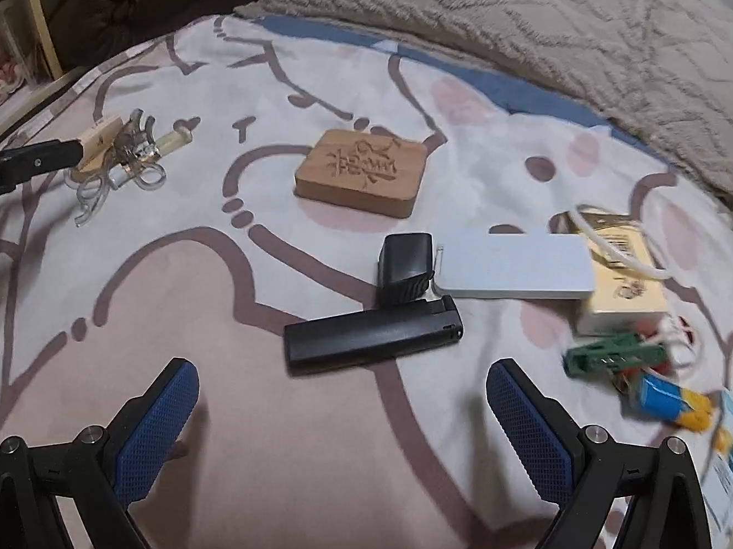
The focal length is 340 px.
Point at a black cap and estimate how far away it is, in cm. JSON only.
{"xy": [405, 268], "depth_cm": 14.7}
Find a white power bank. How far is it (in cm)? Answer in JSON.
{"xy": [515, 272], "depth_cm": 15.1}
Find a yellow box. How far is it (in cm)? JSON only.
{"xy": [618, 281], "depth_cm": 13.1}
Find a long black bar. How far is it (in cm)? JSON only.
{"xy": [375, 335], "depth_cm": 14.2}
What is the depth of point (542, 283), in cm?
14.2
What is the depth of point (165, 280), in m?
0.16
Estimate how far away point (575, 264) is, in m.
0.14
